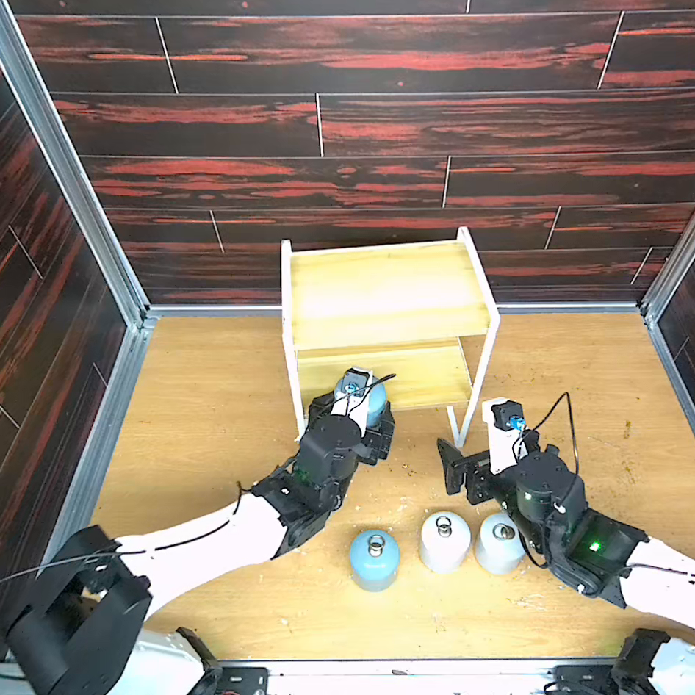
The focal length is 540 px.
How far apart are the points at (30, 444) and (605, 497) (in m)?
0.98
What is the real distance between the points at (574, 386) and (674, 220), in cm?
38.4
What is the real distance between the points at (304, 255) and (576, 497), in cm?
52.6
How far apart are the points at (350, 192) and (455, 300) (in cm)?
38.4
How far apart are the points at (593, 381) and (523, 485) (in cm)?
61.0
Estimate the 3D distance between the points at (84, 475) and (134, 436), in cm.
12.2
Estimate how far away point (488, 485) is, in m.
0.70
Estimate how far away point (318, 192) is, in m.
1.01
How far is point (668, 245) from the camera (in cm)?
113.3
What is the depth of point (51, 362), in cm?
94.9
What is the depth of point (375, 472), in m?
0.98
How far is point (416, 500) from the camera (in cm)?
94.2
